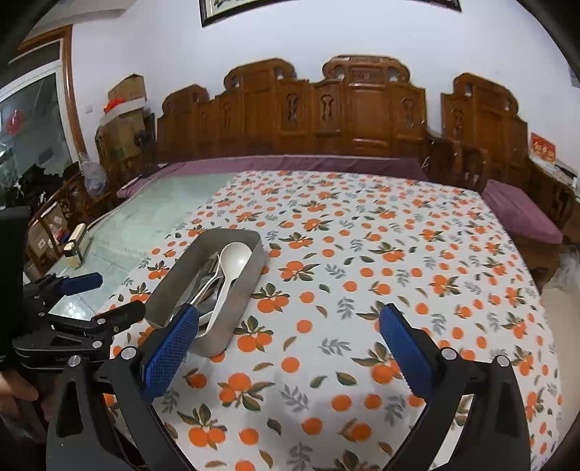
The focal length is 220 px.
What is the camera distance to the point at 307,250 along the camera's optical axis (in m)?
0.396

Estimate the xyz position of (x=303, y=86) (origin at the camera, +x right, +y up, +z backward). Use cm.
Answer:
(9.1, 96.9, -111.8)

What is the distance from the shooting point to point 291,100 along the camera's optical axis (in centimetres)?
117.9

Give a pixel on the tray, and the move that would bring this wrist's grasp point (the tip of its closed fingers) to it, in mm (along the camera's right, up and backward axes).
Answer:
(239, 300), offset (-68, -39, -160)

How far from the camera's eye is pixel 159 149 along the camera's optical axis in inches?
65.54

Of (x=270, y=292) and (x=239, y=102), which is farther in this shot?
(x=239, y=102)

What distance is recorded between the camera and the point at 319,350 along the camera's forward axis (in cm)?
24.7

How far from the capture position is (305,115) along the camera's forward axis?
1195 millimetres

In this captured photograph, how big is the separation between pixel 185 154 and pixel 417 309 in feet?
6.156

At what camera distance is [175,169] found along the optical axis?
1.474 m

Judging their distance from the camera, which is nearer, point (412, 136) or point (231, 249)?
point (231, 249)

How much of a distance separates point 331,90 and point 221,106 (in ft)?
2.586

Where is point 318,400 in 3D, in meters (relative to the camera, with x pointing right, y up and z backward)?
(0.032, -0.169, -0.197)

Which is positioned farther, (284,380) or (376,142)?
(376,142)

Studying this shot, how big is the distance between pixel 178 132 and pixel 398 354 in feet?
6.567

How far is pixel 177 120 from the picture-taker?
4.897 ft

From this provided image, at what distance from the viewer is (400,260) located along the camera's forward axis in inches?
13.77

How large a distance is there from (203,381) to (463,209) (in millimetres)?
674
